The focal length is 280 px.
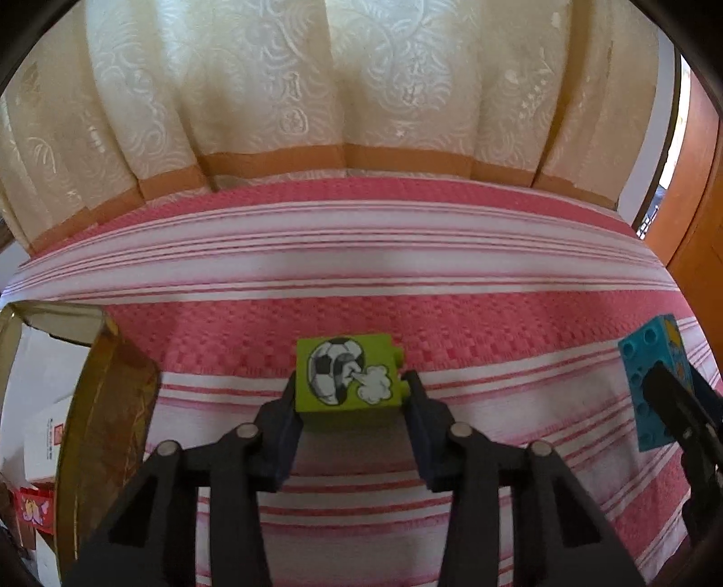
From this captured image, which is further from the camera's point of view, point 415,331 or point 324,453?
point 415,331

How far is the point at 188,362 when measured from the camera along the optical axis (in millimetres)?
133

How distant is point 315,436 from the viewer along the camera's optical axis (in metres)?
0.113

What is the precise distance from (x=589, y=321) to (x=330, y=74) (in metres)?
0.308

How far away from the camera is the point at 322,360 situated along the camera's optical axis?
10.5 cm

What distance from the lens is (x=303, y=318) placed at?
0.509ft

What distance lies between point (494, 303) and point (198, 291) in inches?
7.84

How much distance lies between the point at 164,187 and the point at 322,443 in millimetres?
312

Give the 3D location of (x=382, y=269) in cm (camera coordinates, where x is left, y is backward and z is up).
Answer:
(-1.9, -18.2, 2.6)

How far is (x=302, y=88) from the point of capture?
191 mm

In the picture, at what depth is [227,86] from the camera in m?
0.180

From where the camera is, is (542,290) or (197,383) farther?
(542,290)

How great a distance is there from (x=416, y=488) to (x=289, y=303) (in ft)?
0.398

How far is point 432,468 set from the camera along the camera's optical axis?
6.7 centimetres

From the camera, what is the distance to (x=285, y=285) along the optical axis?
0.171 meters

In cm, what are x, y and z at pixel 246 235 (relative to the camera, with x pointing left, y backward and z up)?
(8.7, -20.6, 5.9)

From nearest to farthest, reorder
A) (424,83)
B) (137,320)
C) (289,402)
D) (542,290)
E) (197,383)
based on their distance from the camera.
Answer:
(289,402) < (197,383) < (137,320) < (542,290) < (424,83)
